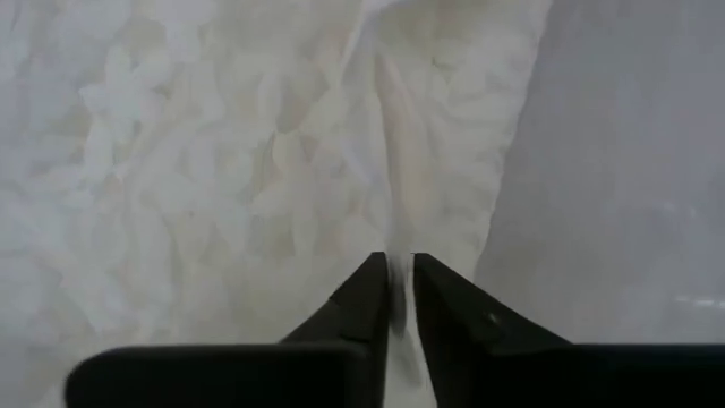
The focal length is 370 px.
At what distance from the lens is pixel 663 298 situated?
5.18 inches

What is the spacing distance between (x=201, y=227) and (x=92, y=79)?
6.9cm

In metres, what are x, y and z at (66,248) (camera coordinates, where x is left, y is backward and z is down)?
(0.115, -0.139, 0.016)

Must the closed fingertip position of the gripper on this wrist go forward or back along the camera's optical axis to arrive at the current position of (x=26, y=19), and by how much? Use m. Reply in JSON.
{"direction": "forward", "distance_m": 0.029}

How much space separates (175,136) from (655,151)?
0.579 feet

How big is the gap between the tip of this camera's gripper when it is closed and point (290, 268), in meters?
0.042

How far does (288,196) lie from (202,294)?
47mm

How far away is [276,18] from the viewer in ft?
0.426

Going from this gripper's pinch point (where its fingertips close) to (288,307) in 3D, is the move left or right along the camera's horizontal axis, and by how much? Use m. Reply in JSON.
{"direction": "left", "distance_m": 0.038}

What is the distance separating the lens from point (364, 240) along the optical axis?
128 millimetres

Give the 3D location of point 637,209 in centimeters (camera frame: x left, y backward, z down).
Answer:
(-10.0, -13.4, 0.1)

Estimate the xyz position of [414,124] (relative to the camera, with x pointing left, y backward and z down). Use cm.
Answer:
(-1.7, -12.8, -2.9)

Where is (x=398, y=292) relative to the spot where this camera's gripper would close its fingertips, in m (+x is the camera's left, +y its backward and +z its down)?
(-0.001, -0.011, 0.009)

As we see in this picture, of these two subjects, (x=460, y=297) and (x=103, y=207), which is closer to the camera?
(x=460, y=297)

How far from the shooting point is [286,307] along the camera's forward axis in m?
0.130

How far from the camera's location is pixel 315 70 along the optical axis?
0.421 ft

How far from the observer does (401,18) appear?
0.428 feet

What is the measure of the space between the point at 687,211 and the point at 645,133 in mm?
32

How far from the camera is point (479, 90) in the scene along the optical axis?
0.128 meters

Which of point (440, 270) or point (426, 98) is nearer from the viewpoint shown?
point (440, 270)

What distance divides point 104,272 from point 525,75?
16.9 cm

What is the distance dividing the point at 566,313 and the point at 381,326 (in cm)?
9.5

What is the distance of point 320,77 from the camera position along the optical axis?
12.8 cm

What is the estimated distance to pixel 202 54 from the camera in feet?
0.429

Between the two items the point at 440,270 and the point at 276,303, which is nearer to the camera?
the point at 440,270
